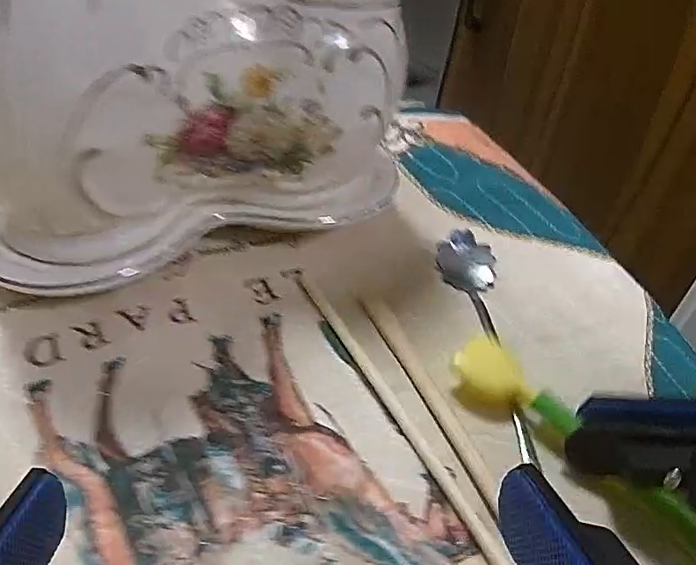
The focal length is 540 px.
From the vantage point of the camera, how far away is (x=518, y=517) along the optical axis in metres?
0.104

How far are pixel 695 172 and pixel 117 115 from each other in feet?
1.625

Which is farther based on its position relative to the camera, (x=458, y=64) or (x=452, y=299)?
(x=458, y=64)

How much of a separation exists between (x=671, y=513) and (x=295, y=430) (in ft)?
0.436

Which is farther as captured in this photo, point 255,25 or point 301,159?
point 301,159

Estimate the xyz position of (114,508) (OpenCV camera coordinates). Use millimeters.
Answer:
(-63, 62, 130)

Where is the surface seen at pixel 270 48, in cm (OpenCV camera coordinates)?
(-2.3, -7.4, 15.9)

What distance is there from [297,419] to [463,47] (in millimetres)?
608

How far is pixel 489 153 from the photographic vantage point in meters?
0.328

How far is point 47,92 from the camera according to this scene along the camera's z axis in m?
0.120

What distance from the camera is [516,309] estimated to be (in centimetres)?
22.3

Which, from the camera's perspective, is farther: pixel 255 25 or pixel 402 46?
pixel 402 46

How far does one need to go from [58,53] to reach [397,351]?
0.147 metres

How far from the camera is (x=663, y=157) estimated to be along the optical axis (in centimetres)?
45.6

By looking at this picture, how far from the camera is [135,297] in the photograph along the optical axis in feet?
0.623

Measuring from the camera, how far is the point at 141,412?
15.5 cm

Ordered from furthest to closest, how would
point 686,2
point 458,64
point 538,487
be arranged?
point 458,64 > point 686,2 > point 538,487

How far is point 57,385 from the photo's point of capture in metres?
0.155

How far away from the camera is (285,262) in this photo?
0.220 m

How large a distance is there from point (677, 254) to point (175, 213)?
1.586 ft

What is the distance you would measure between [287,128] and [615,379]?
0.161 m

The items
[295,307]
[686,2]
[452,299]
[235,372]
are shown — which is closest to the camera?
[235,372]

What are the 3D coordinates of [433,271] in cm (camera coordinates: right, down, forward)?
(3.7, -0.5, 23.4)
